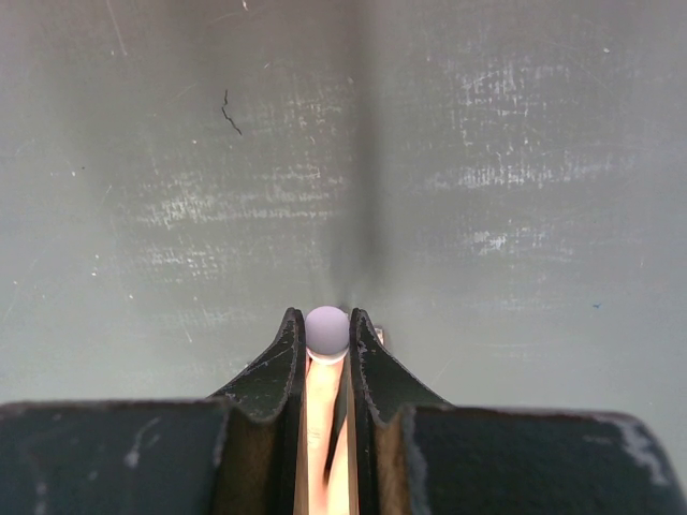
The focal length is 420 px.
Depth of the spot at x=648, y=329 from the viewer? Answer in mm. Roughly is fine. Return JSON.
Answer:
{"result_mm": 174}
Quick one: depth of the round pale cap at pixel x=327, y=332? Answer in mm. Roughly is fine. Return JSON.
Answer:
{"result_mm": 118}
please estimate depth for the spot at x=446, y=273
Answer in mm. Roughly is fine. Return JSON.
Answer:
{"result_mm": 175}
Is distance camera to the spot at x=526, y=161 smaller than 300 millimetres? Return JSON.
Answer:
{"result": true}
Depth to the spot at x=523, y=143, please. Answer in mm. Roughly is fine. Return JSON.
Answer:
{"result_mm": 150}
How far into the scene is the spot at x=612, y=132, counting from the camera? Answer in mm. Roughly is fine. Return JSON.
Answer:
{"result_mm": 145}
